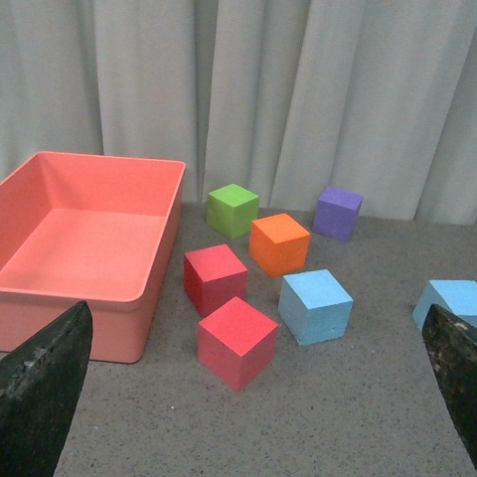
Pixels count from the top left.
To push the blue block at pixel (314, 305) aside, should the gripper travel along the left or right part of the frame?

Right.

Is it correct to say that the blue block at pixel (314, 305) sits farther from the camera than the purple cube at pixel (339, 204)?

No.

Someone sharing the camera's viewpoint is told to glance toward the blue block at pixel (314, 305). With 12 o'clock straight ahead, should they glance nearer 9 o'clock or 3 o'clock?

3 o'clock.

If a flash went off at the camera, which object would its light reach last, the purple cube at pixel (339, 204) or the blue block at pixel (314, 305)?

The purple cube.

